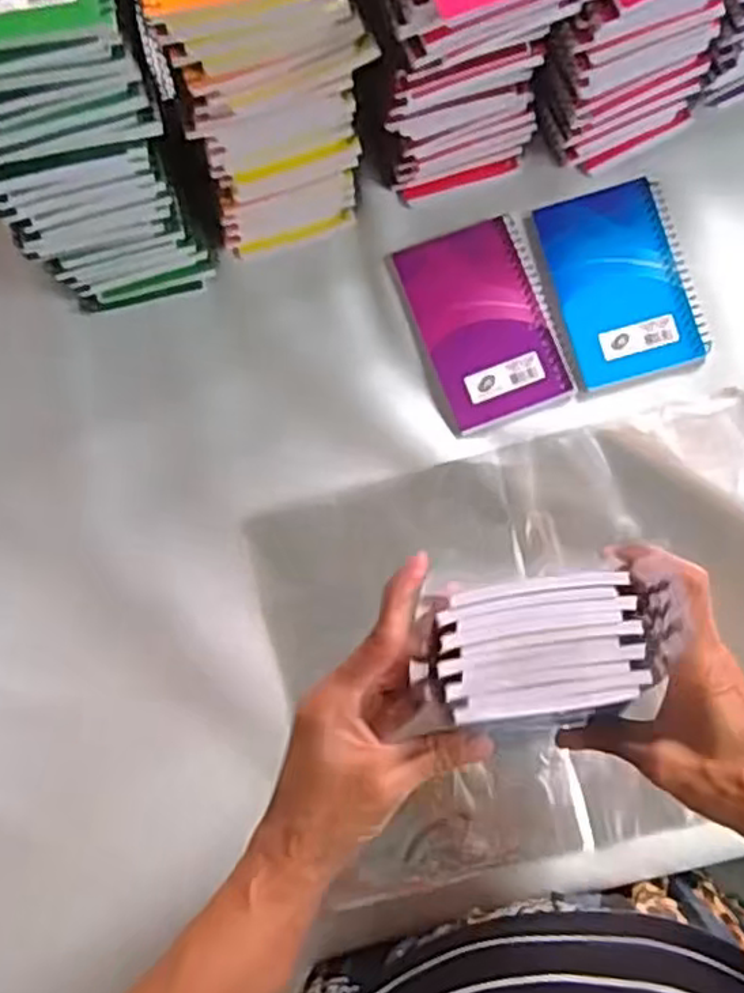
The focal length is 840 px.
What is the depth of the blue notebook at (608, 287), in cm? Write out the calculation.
Edge pixels: (584, 194), (646, 381)
Real size ≈ 13.0 cm
Size in the image = √((646 − 584)² + (381 − 194)²) = 197 px
Depth = focal length × real size ÷ size in the image = 840 × 13.0 ÷ 197 = 55.4 cm
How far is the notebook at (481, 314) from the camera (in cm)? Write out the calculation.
Edge pixels: (449, 233), (516, 419)
Real size ≈ 13.2 cm
Size in the image = √((516 − 449)² + (419 − 233)²) = 198 px
Depth = focal length × real size ÷ size in the image = 840 × 13.2 ÷ 198 = 56.0 cm
